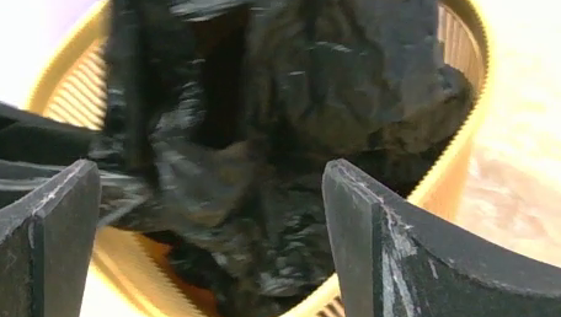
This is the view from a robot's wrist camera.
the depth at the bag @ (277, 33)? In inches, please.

The camera is 8.9 inches from the bag @ (277, 33).

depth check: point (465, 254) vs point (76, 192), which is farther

Point (76, 192) is more distant.

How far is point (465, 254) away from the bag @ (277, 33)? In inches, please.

It comes to 6.1 inches.

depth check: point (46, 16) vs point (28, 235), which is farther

Point (46, 16) is the more distant one.

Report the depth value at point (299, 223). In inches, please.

Looks like 11.1 inches.

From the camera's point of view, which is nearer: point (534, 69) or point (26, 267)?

Point (26, 267) is the nearer one.

